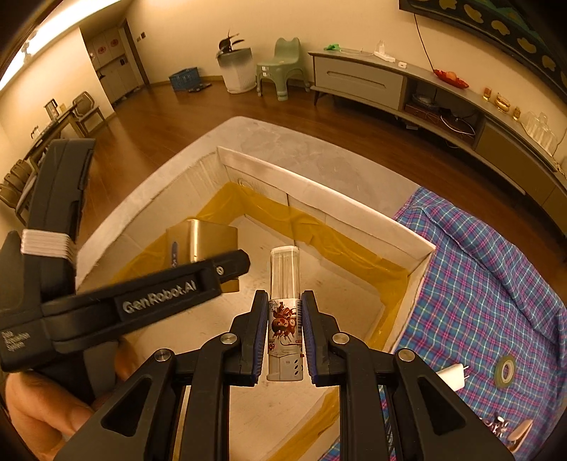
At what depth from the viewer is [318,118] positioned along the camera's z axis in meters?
1.331

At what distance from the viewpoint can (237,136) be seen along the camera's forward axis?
451mm

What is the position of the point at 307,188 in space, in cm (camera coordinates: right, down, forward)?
(2.0, -4.3, 17.5)

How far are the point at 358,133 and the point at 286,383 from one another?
4.515 feet

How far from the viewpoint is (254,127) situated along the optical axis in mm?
462

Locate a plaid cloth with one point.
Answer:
(471, 284)

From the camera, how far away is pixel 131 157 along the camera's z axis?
1478 mm

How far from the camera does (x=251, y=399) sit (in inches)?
7.45

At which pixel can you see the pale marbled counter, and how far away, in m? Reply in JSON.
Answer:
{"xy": [255, 138], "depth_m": 0.433}

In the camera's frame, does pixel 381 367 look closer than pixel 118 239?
Yes

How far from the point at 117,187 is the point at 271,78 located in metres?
1.496

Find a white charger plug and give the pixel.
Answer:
(454, 378)

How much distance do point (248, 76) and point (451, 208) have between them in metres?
2.189

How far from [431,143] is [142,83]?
17.623 ft

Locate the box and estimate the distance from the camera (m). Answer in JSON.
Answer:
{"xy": [354, 209], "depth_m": 0.156}

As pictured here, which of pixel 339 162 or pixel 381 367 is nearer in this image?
pixel 381 367

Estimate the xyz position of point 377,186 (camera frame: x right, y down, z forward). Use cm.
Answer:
(15.3, -8.8, 32.5)

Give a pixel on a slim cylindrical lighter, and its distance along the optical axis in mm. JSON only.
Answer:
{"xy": [285, 319], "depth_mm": 107}

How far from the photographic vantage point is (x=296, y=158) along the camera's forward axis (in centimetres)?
37.8

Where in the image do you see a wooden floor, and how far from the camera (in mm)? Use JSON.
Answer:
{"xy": [177, 117], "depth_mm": 1739}

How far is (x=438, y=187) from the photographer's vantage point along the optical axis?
3.012 ft

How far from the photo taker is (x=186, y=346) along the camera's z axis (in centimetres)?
22.6

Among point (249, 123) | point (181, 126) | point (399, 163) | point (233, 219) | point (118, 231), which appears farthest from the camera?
point (181, 126)
